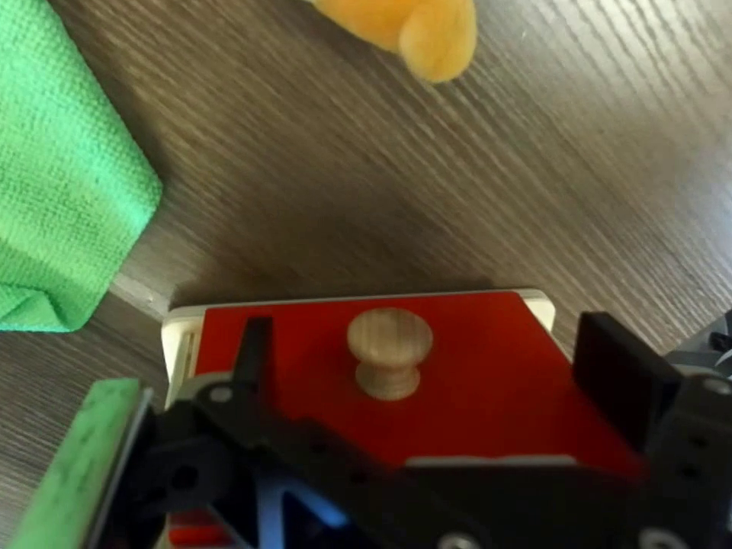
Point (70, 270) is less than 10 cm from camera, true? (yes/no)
No.

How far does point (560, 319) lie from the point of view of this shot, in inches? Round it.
I'd estimate 9 in.

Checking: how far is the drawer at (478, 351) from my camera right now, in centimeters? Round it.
About 18 cm from the camera.

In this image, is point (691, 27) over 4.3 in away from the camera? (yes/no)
Yes.

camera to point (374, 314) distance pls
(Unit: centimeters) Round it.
Around 17 cm.

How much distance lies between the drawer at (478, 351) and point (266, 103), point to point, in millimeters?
Somewhere around 104 mm.

